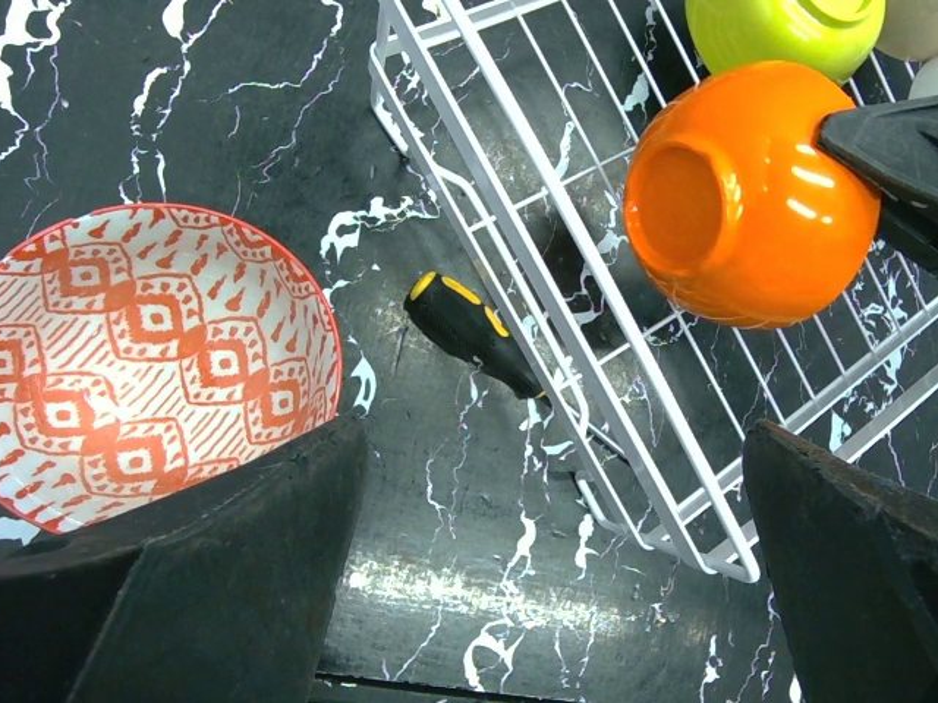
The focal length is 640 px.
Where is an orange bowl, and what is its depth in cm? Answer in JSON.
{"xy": [754, 213], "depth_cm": 23.3}
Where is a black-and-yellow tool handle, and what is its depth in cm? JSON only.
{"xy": [456, 321], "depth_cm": 30.7}
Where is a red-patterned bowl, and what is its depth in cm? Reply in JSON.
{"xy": [148, 347], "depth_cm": 24.9}
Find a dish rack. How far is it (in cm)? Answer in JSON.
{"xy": [654, 377], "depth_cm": 21.0}
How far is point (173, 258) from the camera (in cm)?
24.1
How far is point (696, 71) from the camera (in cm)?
39.4
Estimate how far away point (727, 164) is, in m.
0.23
